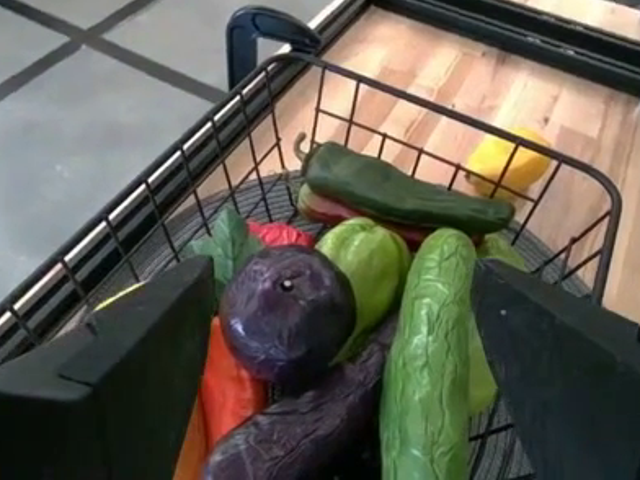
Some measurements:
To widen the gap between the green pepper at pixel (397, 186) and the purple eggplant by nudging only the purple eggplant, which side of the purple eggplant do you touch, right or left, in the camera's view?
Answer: right
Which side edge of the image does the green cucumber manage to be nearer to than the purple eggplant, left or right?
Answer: right
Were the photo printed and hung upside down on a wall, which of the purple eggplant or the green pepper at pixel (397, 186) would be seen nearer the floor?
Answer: the green pepper
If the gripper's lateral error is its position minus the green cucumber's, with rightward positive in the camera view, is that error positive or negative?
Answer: negative
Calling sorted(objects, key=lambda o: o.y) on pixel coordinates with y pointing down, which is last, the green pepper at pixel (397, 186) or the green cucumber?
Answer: the green cucumber
